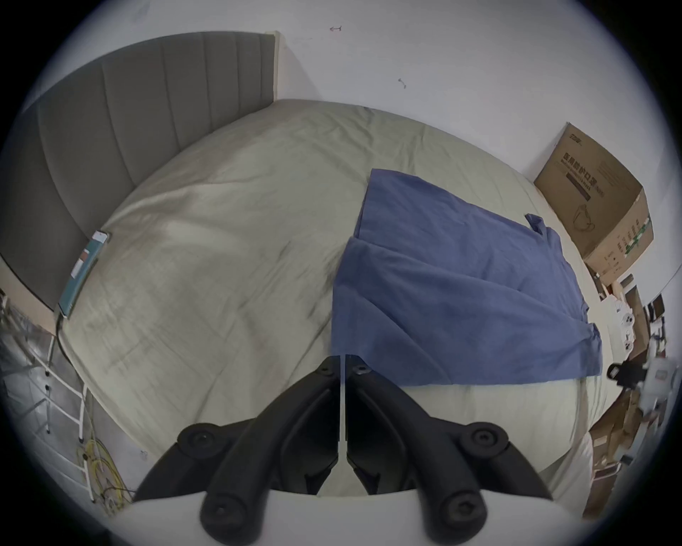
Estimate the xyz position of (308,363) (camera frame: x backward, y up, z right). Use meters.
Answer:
(-0.156, -0.074, -0.027)

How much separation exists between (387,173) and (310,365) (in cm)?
33.5

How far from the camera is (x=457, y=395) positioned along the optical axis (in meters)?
0.155

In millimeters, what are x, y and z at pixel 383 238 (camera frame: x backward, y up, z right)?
(-243, 43, 52)

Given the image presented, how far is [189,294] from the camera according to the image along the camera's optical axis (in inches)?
6.70

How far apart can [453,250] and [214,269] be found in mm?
304

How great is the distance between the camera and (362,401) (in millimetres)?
73

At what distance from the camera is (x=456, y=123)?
2.276 feet

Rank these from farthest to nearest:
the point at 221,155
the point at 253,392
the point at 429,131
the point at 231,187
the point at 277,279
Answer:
the point at 429,131 > the point at 221,155 > the point at 231,187 > the point at 277,279 > the point at 253,392

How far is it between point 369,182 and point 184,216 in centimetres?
29.5

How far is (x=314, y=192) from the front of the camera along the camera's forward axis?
0.282 meters

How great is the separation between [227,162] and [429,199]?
0.388 metres

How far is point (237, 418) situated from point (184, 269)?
16.5 cm

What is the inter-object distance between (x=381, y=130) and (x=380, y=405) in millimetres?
668

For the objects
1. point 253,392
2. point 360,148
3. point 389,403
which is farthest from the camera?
point 360,148

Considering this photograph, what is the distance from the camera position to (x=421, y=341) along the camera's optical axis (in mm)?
171

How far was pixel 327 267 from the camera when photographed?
0.696 ft

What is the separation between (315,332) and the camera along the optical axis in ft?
0.564

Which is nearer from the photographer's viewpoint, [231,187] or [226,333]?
[226,333]

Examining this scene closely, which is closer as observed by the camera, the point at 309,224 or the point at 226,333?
the point at 226,333

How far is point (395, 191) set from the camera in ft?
1.017

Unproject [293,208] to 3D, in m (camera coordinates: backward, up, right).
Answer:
(-0.258, 0.088, -0.064)

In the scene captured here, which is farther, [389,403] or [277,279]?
[277,279]
